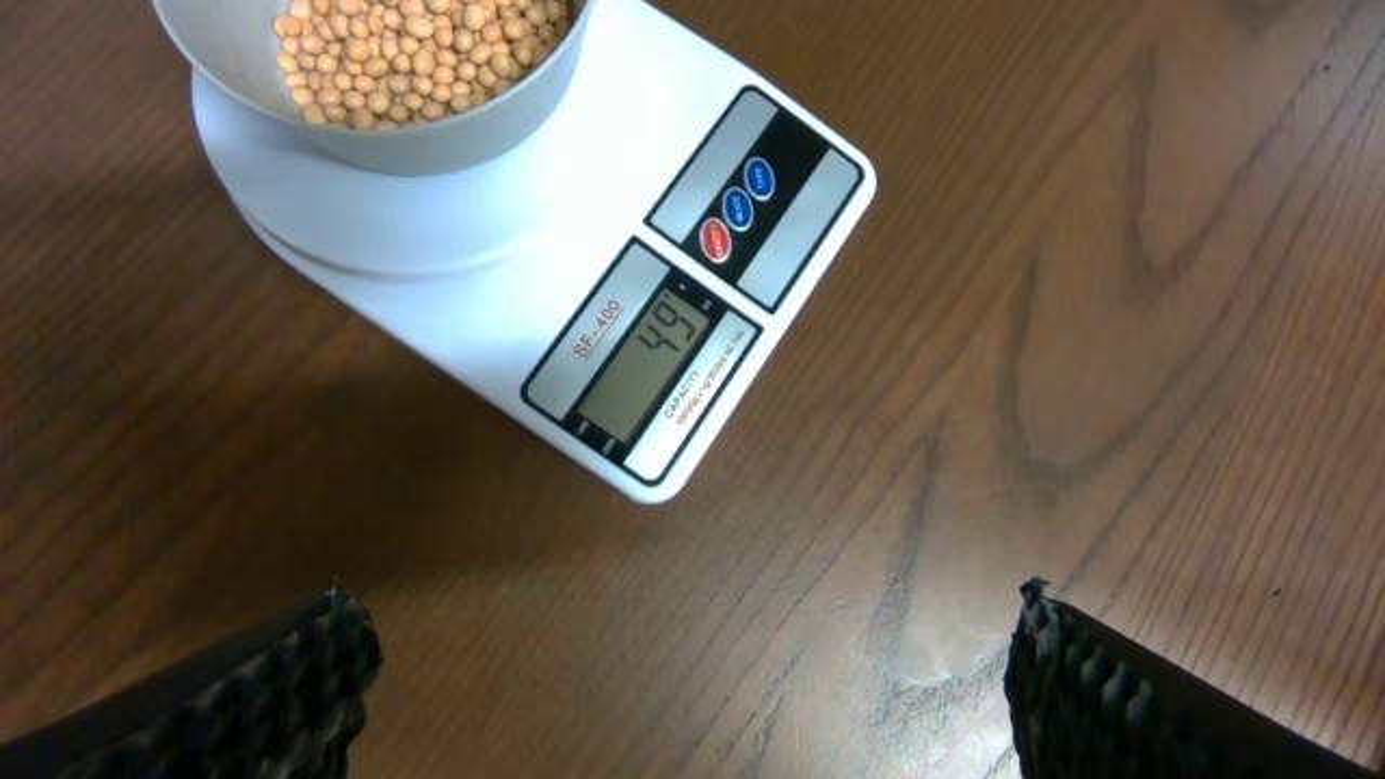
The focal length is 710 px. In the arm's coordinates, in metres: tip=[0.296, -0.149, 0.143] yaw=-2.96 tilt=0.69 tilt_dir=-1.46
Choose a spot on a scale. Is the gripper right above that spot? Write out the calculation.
Scale: at (594, 269)
Spot straight below the gripper: (667, 588)
Error right in the image ≈ -0.028 m
Error up in the image ≈ 0.104 m
Image right, in the arm's axes = (cos(yaw), sin(yaw)) = (cos(-2.96), sin(-2.96)) = (-0.984, -0.181)
Image up, in the arm's axes = (-sin(yaw), cos(yaw)) = (0.181, -0.984)
Move = error right × image right + error up × image up = -0.028 × (-0.984, -0.181) + 0.104 × (0.181, -0.984) = (0.046, -0.097) m
Goal = tip + move = (0.296, -0.149) + (0.046, -0.097) = (0.342, -0.246) m
Distance to move = √(0.046² + (-0.097)²) = 0.107 m
Lined up (within 0.02 m)? 0.107 ≥ 0.02, so no
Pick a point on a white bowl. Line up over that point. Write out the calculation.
White bowl: at (223, 35)
Spot straight below the gripper: (667, 588)
Error right in the image ≈ -0.126 m
Error up in the image ≈ 0.146 m
Image right, in the arm's axes = (cos(yaw), sin(yaw)) = (cos(-2.96), sin(-2.96)) = (-0.984, -0.181)
Image up, in the arm's axes = (-sin(yaw), cos(yaw)) = (0.181, -0.984)
Move = error right × image right + error up × image up = -0.126 × (-0.984, -0.181) + 0.146 × (0.181, -0.984) = (0.150, -0.121) m
Goal = tip + move = (0.296, -0.149) + (0.150, -0.121) = (0.446, -0.270) m
Distance to move = √(0.150² + (-0.121)²) = 0.193 m
Lined up to begin with (within 0.02 m)? 0.193 ≥ 0.02, so no
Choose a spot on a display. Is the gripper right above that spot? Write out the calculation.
Display: at (661, 345)
Spot straight below the gripper: (667, 588)
Error right in the image ≈ -0.005 m
Error up in the image ≈ 0.079 m
Image right, in the arm's axes = (cos(yaw), sin(yaw)) = (cos(-2.96), sin(-2.96)) = (-0.984, -0.181)
Image up, in the arm's axes = (-sin(yaw), cos(yaw)) = (0.181, -0.984)
Move = error right × image right + error up × image up = -0.005 × (-0.984, -0.181) + 0.079 × (0.181, -0.984) = (0.019, -0.077) m
Goal = tip + move = (0.296, -0.149) + (0.019, -0.077) = (0.315, -0.226) m
Distance to move = √(0.019² + (-0.077)²) = 0.079 m
Lined up (within 0.02 m)? 0.079 ≥ 0.02, so no
